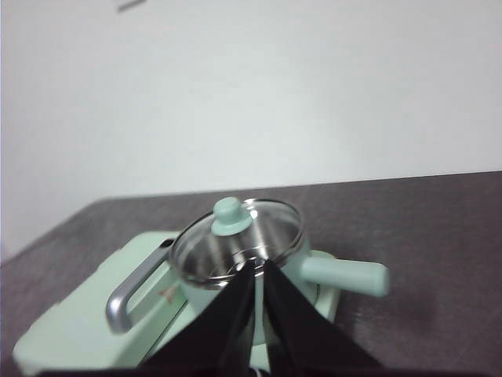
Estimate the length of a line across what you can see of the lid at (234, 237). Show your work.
Physical size ≈ 15.6 cm
Endpoints: (169, 260), (300, 216)
Size in the image = √((300 − 169)² + (260 − 216)²) = 138 px
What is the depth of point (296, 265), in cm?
36.2
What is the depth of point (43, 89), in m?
1.005
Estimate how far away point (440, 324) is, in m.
0.402
